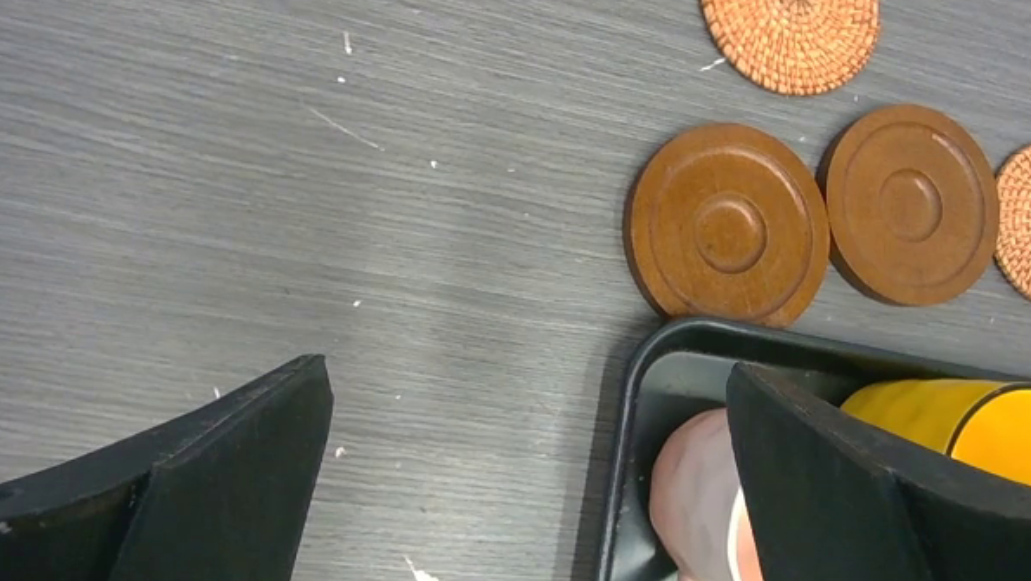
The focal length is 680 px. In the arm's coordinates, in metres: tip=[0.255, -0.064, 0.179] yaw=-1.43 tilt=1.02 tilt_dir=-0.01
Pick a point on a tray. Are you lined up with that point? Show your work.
Tray: pixel (681, 366)
Going straight down, the gripper lands at: (440, 372)
Error right in the picture: about 0.118 m
Error up in the picture: about 0.005 m
Picture right, in the arm's axes = (cos(yaw), sin(yaw)) = (cos(-1.43), sin(-1.43)) = (0.140, -0.990)
Picture up, in the arm's axes = (-sin(yaw), cos(yaw)) = (0.990, 0.140)
Move = error right * picture right + error up * picture up = 0.118 * (0.140, -0.990) + 0.005 * (0.990, 0.140) = (0.021, -0.116) m
New position = tip + move = (0.255, -0.064) + (0.021, -0.116) = (0.276, -0.180) m
Distance to move = sqrt(0.021^2 + (-0.116)^2) = 0.118 m
Lined up (within 0.02 m)? 0.118 >= 0.02, so no
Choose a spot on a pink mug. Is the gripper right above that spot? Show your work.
Pink mug: pixel (697, 500)
Going straight down, the gripper lands at: (440, 372)
Error right in the picture: about 0.096 m
Error up in the picture: about -0.049 m
Picture right, in the arm's axes = (cos(yaw), sin(yaw)) = (cos(-1.43), sin(-1.43)) = (0.140, -0.990)
Picture up, in the arm's axes = (-sin(yaw), cos(yaw)) = (0.990, 0.140)
Move = error right * picture right + error up * picture up = 0.096 * (0.140, -0.990) + (-0.049) * (0.990, 0.140) = (-0.035, -0.102) m
New position = tip + move = (0.255, -0.064) + (-0.035, -0.102) = (0.220, -0.166) m
Distance to move = sqrt((-0.035)^2 + (-0.102)^2) = 0.108 m
Lined up (within 0.02 m)? 0.108 >= 0.02, so no
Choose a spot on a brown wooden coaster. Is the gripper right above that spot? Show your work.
Brown wooden coaster: pixel (912, 202)
Going straight down, the gripper lands at: (440, 372)
Error right in the picture: about 0.251 m
Error up in the picture: about 0.095 m
Picture right, in the arm's axes = (cos(yaw), sin(yaw)) = (cos(-1.43), sin(-1.43)) = (0.140, -0.990)
Picture up, in the arm's axes = (-sin(yaw), cos(yaw)) = (0.990, 0.140)
Move = error right * picture right + error up * picture up = 0.251 * (0.140, -0.990) + 0.095 * (0.990, 0.140) = (0.129, -0.235) m
New position = tip + move = (0.255, -0.064) + (0.129, -0.235) = (0.384, -0.299) m
Distance to move = sqrt(0.129^2 + (-0.235)^2) = 0.268 m
Lined up (within 0.02 m)? 0.268 >= 0.02, so no
